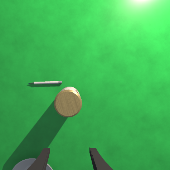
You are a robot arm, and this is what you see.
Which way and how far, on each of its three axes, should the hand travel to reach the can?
About 0.3 centimeters left, 1.0 centimeters up and 17.5 centimeters forward.
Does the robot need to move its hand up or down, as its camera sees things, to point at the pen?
Nudge it up.
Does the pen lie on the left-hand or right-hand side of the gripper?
Left, no doubt.
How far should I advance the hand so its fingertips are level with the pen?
Roughly 29.2 centimeters.
